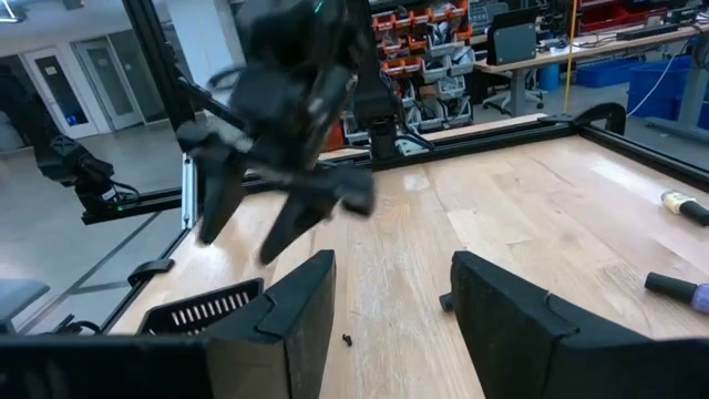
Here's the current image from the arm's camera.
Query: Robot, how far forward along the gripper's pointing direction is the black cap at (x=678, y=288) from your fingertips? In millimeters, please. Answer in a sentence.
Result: The along-axis distance from the fingertips to the black cap at (x=678, y=288) works out to 152 millimeters.
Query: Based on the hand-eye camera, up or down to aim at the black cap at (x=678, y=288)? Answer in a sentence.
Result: Going by the hand-eye camera, the hand must shift toward the black cap at (x=678, y=288) down.
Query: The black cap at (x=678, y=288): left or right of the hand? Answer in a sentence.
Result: To bring the tool in line with the black cap at (x=678, y=288), nudge it right.
